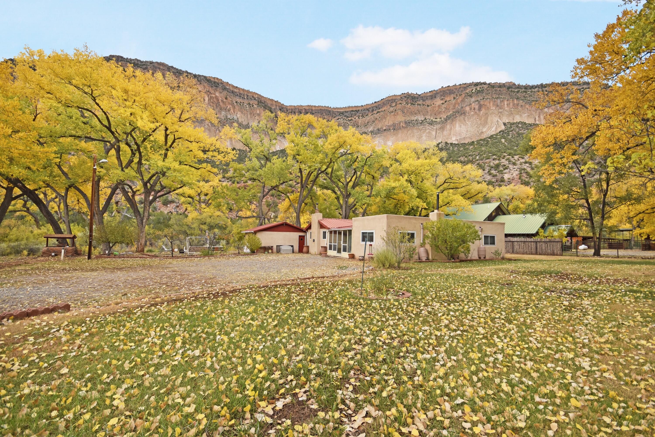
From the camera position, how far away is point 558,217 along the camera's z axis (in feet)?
77.7

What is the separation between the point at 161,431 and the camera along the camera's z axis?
2668mm

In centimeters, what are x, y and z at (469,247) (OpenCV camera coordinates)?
(1007, 208, 2003)

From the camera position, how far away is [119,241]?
20328 millimetres

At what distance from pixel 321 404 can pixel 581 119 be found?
46.1 feet

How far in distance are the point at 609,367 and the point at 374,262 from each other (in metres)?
11.7

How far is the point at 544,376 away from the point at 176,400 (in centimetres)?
466

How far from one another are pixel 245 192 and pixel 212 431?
108 ft

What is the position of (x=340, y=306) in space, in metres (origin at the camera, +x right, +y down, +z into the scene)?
(0.34, 2.27, 7.29)

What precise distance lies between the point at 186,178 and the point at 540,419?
2389 centimetres

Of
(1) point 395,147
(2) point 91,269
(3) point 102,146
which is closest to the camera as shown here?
(2) point 91,269

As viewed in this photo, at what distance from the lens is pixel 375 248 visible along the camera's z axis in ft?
58.1

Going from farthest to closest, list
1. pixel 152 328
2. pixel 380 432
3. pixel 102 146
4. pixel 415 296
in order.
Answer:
pixel 102 146 → pixel 415 296 → pixel 152 328 → pixel 380 432

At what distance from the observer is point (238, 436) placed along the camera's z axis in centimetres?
266

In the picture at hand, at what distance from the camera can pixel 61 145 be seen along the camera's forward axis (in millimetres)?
20156

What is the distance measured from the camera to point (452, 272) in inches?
554

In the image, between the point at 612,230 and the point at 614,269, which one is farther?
the point at 612,230

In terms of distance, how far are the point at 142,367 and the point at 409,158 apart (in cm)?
3142

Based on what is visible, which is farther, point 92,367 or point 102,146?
point 102,146

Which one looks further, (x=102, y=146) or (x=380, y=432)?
(x=102, y=146)

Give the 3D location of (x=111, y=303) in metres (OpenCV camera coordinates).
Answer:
(-5.74, 2.25, 7.52)

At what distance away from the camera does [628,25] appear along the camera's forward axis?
640 cm

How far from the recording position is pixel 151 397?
3221 mm
